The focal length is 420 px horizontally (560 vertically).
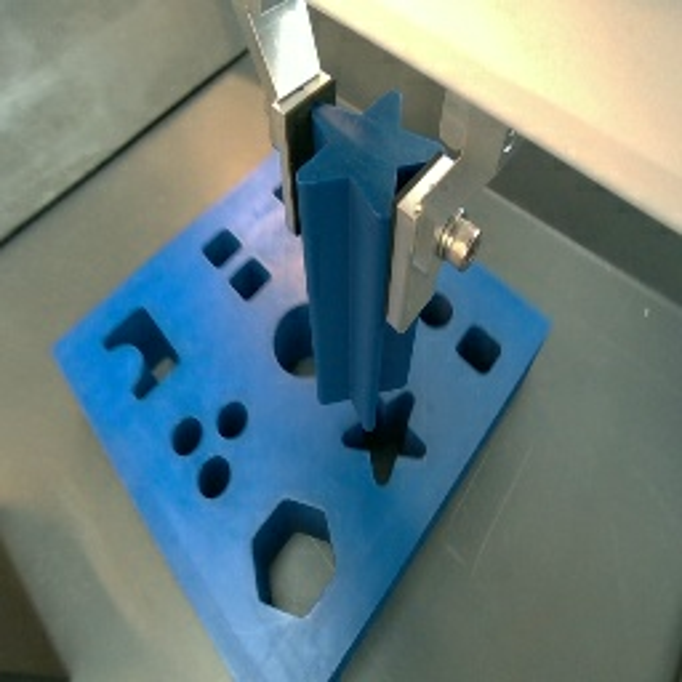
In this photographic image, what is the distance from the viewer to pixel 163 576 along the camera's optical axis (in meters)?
0.255

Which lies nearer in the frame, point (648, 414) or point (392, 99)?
point (392, 99)

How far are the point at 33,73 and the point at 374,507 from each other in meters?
0.433

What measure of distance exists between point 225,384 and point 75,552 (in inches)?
5.08

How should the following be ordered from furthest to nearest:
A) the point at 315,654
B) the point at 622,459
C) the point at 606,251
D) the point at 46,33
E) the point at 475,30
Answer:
the point at 46,33 → the point at 606,251 → the point at 622,459 → the point at 315,654 → the point at 475,30

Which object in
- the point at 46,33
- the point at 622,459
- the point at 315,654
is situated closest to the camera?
the point at 315,654

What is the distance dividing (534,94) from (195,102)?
468 mm

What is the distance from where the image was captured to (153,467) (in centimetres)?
23.3

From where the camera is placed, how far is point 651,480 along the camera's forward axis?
26.6 centimetres

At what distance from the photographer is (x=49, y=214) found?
401mm

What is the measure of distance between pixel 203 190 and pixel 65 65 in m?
0.164

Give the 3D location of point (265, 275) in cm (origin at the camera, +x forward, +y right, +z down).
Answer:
(29.9, -4.9, -3.5)

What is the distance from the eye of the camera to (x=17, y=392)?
0.317 m

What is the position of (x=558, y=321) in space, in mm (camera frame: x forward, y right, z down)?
(320, 174, -11)

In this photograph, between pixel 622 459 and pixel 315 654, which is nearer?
pixel 315 654

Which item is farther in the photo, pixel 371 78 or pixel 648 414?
pixel 371 78

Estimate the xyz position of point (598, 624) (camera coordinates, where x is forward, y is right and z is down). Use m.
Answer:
(0.233, 0.150, 0.121)

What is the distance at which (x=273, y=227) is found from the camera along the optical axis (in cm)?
30.8

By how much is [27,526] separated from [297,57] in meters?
0.287

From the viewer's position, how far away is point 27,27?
0.383 metres

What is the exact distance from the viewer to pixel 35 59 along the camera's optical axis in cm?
38.9

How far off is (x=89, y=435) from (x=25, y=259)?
169 mm

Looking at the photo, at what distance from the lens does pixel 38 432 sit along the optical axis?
30.2 cm
